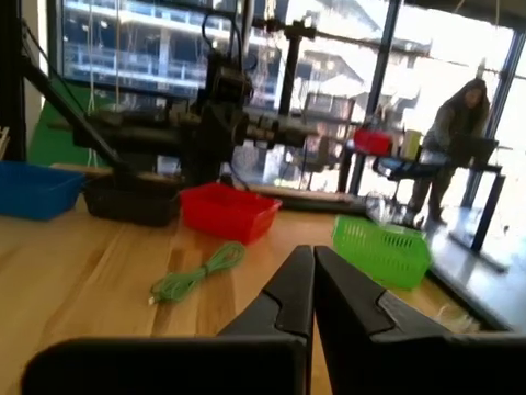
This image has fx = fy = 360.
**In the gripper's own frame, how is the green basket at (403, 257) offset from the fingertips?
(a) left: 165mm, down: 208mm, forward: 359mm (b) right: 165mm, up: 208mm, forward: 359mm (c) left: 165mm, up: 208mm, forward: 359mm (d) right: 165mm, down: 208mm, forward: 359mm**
(d)

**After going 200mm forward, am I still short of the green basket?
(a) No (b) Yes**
(b)

